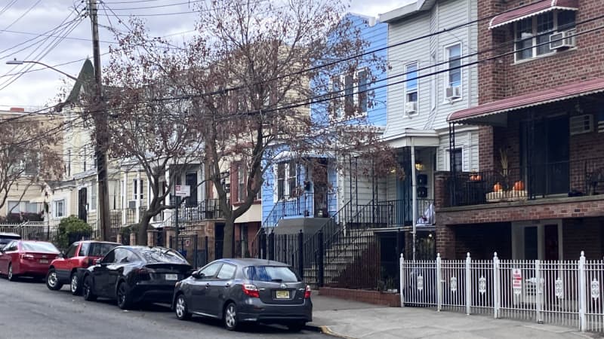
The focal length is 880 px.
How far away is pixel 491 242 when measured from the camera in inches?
934

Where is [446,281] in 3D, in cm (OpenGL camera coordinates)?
(340, -264, -2078)

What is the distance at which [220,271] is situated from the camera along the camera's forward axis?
17984mm

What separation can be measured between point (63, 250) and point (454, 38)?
71.1 feet

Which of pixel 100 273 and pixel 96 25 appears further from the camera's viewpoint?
pixel 96 25

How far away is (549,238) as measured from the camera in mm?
22781

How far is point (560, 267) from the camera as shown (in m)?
17.8

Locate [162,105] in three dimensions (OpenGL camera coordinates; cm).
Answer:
(-402, 184, -2547)

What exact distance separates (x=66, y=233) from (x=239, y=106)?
20580mm

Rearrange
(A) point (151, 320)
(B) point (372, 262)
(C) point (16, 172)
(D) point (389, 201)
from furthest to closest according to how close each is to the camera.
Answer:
(C) point (16, 172)
(D) point (389, 201)
(B) point (372, 262)
(A) point (151, 320)

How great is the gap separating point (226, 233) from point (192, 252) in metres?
7.73

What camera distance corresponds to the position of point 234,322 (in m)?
17.0

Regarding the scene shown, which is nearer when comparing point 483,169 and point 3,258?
point 483,169

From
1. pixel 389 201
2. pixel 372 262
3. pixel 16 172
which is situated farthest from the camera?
pixel 16 172

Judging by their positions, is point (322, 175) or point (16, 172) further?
point (16, 172)

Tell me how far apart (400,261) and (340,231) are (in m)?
5.34

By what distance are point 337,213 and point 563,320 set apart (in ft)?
36.6

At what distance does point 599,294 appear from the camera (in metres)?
18.3

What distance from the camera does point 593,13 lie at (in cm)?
2188

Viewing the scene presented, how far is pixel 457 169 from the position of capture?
85.3ft

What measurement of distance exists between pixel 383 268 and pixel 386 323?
4.76m

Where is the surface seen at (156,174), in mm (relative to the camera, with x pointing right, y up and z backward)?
(-4567, -154, -27734)

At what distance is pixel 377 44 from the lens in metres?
29.2
